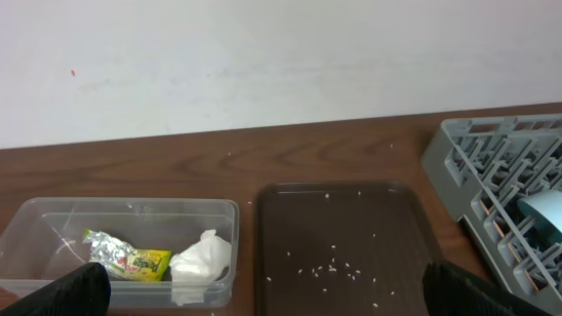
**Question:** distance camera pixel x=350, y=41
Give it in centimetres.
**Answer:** It's roughly 64.4 cm from the lens.

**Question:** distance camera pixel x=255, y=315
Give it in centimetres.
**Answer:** It's roughly 46.9 cm from the lens.

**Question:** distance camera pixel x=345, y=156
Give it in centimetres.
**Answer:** It's roughly 70.4 cm from the lens.

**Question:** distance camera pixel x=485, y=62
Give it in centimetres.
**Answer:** It's roughly 73.7 cm from the lens.

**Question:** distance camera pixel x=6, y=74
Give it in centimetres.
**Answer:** It's roughly 56.8 cm from the lens.

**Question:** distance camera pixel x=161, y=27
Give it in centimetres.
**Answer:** It's roughly 56.1 cm from the lens.

